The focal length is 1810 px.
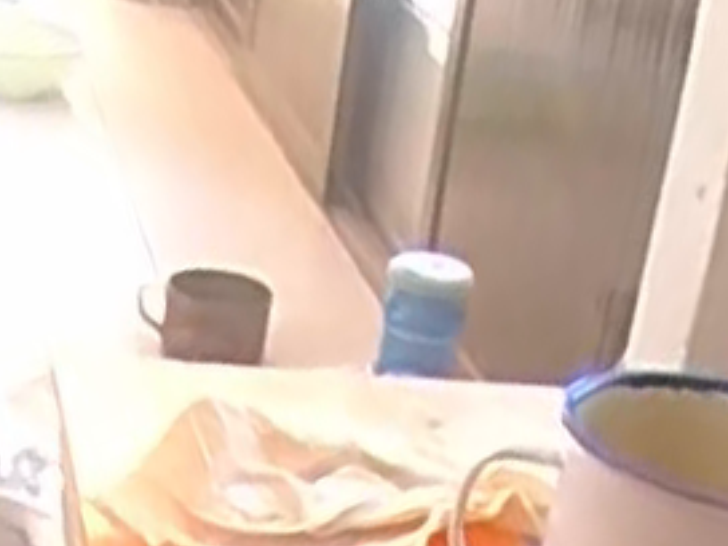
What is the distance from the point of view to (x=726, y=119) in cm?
112.1

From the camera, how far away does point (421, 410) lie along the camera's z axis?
762mm

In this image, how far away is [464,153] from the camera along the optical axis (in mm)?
2333

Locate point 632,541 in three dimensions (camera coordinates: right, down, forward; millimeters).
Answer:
(82, 83, 568)

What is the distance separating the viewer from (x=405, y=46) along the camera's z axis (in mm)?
2439

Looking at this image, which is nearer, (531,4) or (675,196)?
(675,196)

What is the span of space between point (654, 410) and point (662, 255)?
0.596 metres

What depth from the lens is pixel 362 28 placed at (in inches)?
99.86

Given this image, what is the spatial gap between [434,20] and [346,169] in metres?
0.375

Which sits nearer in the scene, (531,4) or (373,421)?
(373,421)

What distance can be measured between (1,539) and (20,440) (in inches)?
13.91

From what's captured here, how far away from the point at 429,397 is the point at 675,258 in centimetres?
45.8

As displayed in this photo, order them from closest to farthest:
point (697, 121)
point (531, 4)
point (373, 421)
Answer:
1. point (373, 421)
2. point (697, 121)
3. point (531, 4)

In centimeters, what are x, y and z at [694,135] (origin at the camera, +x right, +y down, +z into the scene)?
(20.2, -8.5, 115.2)

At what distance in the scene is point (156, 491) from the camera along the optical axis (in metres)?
0.673

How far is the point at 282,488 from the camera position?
2.251ft

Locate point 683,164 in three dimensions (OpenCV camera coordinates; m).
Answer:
(0.199, -0.067, 1.168)

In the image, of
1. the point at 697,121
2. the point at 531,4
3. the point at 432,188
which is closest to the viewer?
the point at 697,121

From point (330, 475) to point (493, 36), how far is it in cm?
160.7

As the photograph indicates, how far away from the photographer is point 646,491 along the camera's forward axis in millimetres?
562

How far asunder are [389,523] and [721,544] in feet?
0.506

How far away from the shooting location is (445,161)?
2355 mm

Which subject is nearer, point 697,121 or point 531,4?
point 697,121
